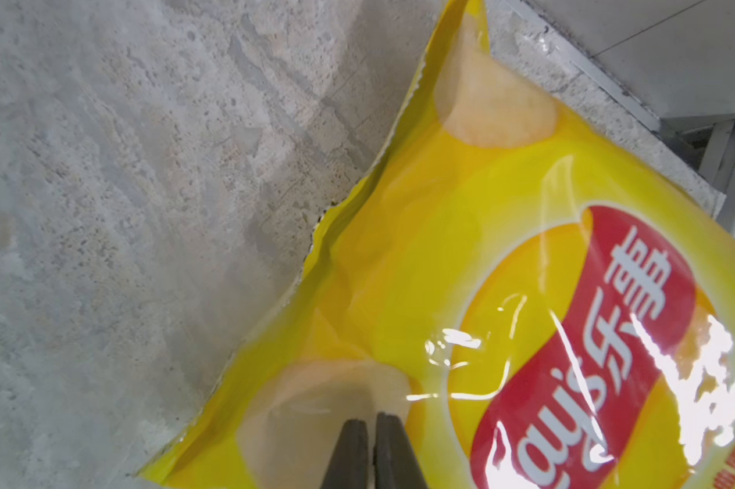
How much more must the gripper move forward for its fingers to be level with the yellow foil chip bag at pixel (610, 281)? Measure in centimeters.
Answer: 1.5 cm
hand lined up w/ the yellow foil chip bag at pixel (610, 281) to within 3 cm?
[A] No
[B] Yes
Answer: A
